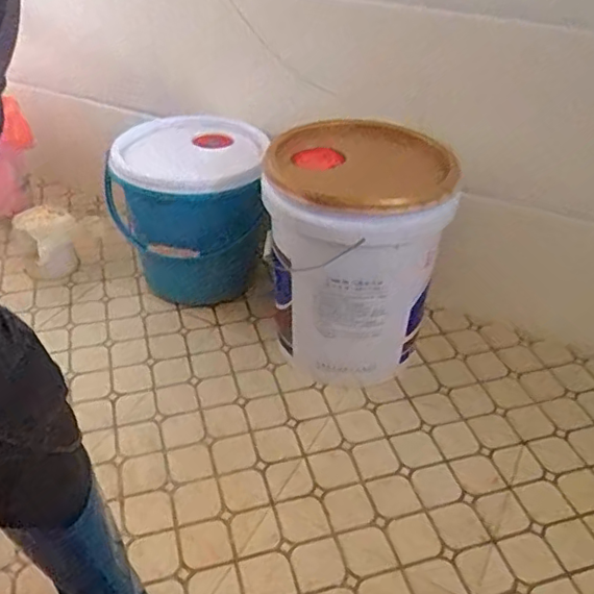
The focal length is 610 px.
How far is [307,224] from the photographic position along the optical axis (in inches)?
36.40

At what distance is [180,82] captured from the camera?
4.639 ft

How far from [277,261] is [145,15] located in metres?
0.705

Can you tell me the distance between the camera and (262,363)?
1.154m

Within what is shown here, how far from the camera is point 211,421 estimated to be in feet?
3.392

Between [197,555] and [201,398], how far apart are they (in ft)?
0.970

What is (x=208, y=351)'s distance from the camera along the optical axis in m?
1.176

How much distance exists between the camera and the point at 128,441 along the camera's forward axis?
988 mm

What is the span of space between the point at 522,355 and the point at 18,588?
3.055 feet

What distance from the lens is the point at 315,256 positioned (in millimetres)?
942

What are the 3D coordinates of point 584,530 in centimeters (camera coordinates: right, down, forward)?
(40.7, 33.2, 86.4)

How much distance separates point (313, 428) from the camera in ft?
3.296

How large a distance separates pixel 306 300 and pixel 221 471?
0.986 ft

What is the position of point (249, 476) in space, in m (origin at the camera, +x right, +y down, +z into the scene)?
(-0.073, 0.278, 0.940)

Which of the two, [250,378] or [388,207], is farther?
[250,378]

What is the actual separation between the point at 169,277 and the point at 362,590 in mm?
793

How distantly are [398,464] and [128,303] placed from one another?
0.655 m

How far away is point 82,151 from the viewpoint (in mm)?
1580

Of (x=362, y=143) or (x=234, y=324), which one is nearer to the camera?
(x=362, y=143)

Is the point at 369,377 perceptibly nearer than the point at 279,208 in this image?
No

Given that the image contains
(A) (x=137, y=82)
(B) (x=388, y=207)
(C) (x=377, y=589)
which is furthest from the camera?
(A) (x=137, y=82)

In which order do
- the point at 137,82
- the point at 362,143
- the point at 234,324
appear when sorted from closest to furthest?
the point at 362,143 < the point at 234,324 < the point at 137,82

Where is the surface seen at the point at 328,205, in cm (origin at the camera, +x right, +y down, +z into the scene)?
(4.8, -13.8, 92.0)
